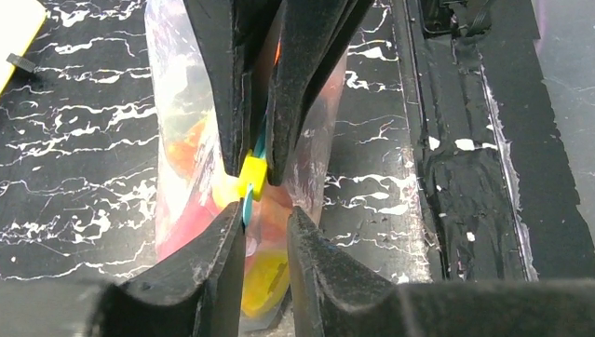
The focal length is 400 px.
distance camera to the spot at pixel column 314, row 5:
0.09 m
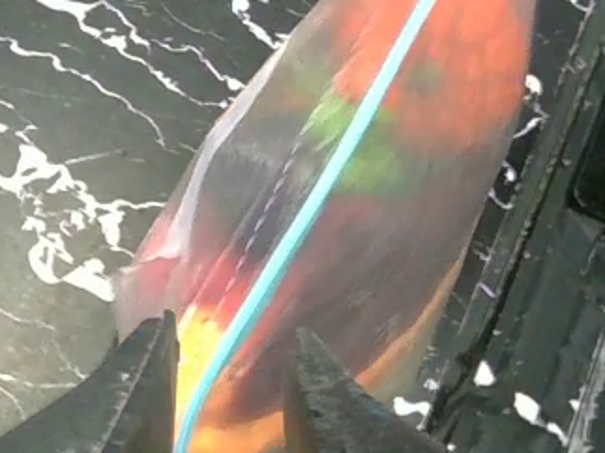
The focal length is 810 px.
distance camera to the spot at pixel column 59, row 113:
0.42 m
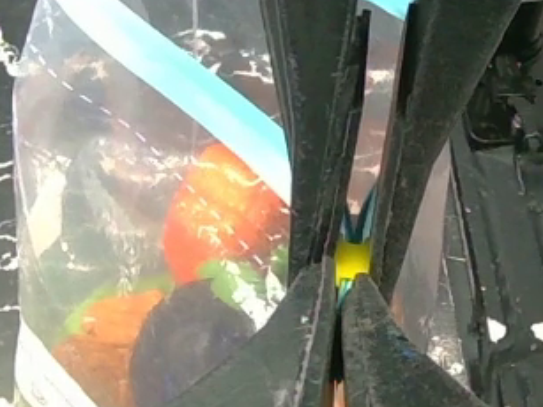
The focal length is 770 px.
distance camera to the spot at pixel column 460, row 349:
0.41 m
